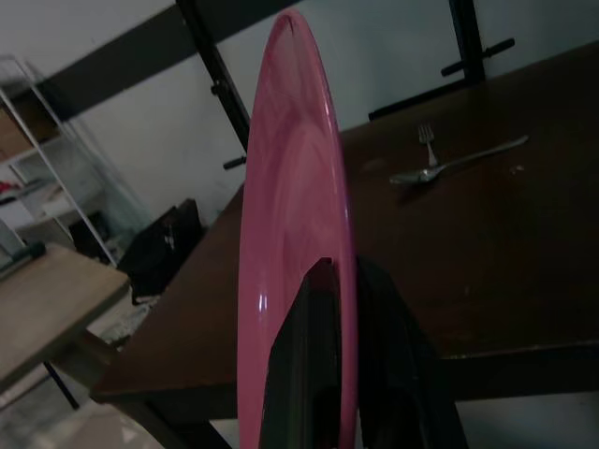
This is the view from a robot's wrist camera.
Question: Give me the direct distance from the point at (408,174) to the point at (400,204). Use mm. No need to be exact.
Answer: 54 millimetres.

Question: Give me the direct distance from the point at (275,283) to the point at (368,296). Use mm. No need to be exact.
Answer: 135 millimetres.

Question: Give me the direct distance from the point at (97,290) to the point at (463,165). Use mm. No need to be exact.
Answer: 542 millimetres.

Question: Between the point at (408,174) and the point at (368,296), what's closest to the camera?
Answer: The point at (368,296).

